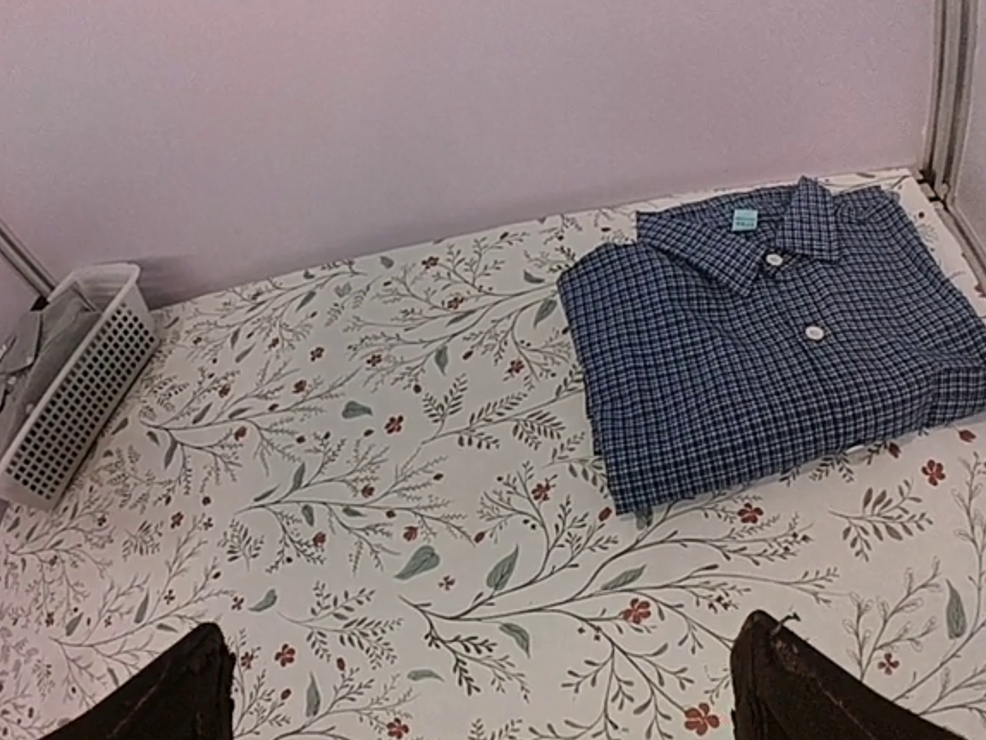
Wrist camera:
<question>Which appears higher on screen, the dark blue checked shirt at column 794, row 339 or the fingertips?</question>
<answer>the dark blue checked shirt at column 794, row 339</answer>
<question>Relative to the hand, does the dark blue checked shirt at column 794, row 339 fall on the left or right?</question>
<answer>right</answer>
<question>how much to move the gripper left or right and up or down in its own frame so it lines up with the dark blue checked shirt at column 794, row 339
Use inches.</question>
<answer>8.2 inches to the right and 1.9 inches down</answer>
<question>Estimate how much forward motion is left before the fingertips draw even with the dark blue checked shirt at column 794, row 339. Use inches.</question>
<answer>about 10.1 inches</answer>
